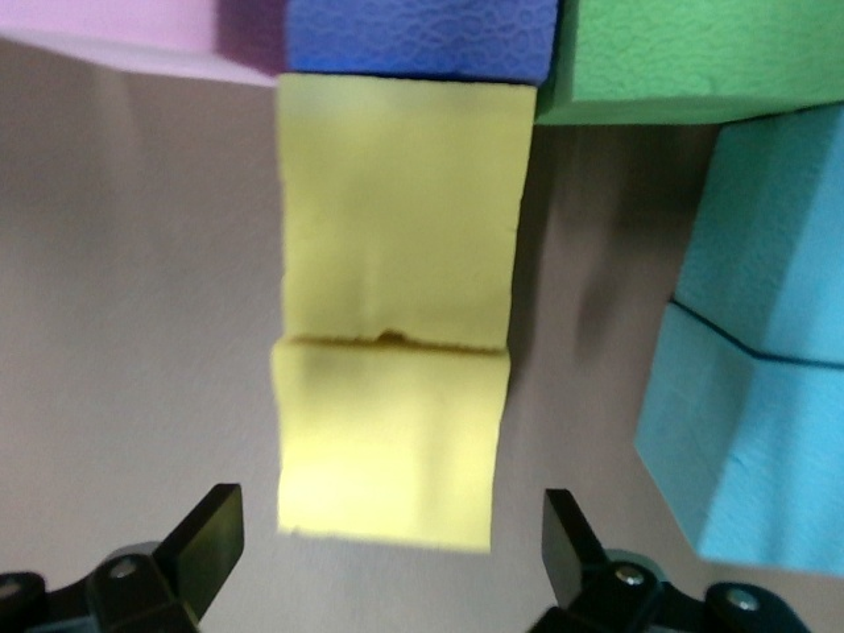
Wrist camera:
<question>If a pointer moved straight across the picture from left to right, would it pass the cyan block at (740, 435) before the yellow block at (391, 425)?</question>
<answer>no</answer>
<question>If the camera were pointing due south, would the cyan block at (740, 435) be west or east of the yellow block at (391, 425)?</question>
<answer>west</answer>
